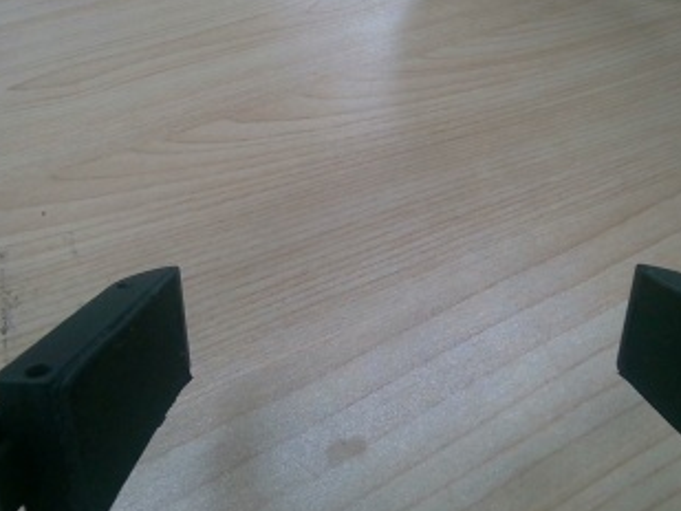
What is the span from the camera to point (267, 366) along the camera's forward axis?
0.426 ft

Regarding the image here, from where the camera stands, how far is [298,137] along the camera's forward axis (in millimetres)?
174

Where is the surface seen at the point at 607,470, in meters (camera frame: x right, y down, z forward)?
(0.065, 0.053, 0.115)

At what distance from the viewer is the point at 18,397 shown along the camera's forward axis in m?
0.06

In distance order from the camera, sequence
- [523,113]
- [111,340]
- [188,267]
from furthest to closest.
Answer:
1. [523,113]
2. [188,267]
3. [111,340]

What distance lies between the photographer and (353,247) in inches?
5.89

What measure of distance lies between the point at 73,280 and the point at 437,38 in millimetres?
169

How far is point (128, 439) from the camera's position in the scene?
0.07 metres

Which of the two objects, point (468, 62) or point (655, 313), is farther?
point (468, 62)

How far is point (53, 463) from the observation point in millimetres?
61

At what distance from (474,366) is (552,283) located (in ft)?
0.12

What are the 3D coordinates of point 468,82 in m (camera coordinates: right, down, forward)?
(0.051, -0.069, 0.190)

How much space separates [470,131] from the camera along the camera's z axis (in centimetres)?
17.5

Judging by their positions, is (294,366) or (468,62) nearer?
(294,366)

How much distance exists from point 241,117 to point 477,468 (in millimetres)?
141

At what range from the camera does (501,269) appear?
0.14 m

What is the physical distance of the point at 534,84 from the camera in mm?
189

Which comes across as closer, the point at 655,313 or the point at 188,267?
the point at 655,313

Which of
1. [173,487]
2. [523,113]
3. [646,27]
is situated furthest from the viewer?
[646,27]

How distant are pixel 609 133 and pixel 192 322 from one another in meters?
0.16

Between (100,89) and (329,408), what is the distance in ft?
0.51

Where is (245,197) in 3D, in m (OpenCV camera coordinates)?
(-0.031, -0.019, 0.160)

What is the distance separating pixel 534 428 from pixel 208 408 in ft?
0.28
